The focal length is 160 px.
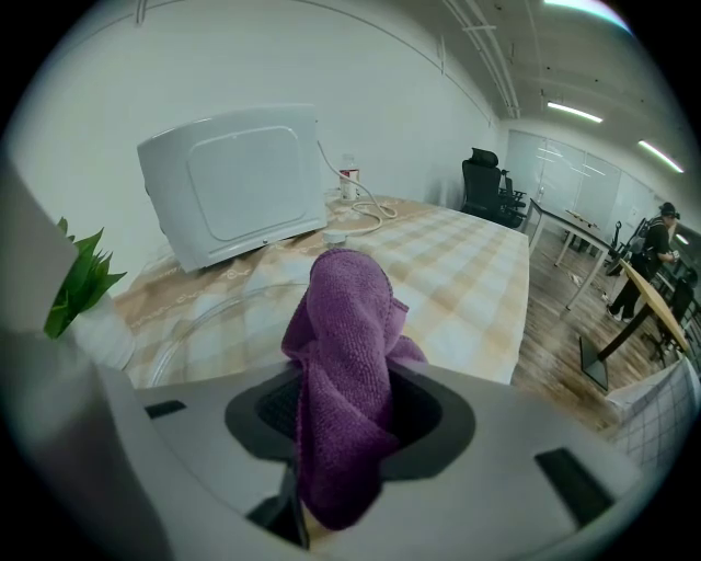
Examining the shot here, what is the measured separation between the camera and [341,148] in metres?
0.945

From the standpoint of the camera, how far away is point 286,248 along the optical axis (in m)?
0.274

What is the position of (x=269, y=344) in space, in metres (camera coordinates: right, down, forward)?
(-0.075, 0.062, 0.142)

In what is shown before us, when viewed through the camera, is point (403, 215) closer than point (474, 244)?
No

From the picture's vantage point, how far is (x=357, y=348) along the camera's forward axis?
71mm

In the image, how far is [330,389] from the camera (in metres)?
0.067

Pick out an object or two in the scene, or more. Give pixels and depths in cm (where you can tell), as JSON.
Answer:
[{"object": "glass turntable plate", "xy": [214, 330]}, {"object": "purple cloth", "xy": [345, 363], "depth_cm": 7.0}]

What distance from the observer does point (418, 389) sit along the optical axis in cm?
6.1

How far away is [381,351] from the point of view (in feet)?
0.251

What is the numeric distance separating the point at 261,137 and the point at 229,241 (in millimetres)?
182

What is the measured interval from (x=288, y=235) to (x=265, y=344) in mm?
227

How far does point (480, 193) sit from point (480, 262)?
5.700 feet

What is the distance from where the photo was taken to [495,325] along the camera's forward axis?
0.140 m

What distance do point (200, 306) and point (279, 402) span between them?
0.693 ft

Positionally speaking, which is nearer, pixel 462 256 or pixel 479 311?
pixel 479 311

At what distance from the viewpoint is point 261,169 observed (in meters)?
0.222

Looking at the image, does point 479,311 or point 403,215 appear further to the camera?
point 403,215

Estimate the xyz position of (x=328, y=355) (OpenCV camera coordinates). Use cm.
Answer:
(-1.0, 3.7, 7.4)
